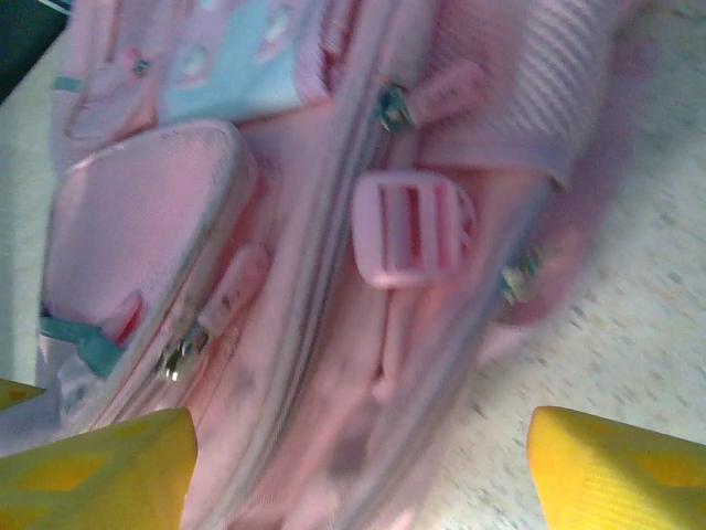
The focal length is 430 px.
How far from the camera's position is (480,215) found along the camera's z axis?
16.0 cm

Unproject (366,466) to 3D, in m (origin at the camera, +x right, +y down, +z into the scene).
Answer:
(0.005, 0.079, 0.172)

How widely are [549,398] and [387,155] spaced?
0.114 m

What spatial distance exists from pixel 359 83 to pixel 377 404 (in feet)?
0.406

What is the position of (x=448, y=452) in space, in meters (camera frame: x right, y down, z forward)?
(0.042, 0.081, 0.192)

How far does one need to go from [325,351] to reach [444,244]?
0.064 meters

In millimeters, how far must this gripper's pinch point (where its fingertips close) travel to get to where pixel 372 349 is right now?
78

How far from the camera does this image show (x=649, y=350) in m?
0.150

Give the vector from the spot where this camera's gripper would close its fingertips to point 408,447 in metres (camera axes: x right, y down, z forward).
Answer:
(0.020, 0.034, 0.074)

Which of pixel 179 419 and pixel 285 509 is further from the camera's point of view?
pixel 285 509

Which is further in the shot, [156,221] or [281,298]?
[156,221]

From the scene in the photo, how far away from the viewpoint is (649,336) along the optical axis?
0.150 metres

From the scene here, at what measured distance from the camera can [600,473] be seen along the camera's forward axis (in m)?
0.067

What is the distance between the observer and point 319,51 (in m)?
0.168

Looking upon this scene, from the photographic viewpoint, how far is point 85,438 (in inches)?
3.00

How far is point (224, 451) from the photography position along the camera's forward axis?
0.561ft

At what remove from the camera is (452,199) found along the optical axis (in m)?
0.149

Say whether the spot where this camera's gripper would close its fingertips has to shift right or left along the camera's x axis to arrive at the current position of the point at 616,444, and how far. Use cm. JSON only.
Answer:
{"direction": "right", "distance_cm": 4.2}

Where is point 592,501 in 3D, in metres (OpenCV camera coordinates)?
(0.039, 0.038, 0.069)

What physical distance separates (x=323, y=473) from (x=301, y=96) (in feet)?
0.505

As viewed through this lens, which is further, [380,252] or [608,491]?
[380,252]

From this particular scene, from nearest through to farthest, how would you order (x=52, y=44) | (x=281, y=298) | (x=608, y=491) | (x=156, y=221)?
(x=608, y=491) < (x=281, y=298) < (x=156, y=221) < (x=52, y=44)

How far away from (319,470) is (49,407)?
0.110 m

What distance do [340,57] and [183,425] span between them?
144mm

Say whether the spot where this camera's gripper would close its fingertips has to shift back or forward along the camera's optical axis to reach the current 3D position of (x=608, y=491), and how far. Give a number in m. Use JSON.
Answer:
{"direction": "back", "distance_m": 0.028}

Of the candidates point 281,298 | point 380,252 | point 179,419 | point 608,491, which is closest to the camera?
point 608,491

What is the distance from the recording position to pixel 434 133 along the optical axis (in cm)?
16.4
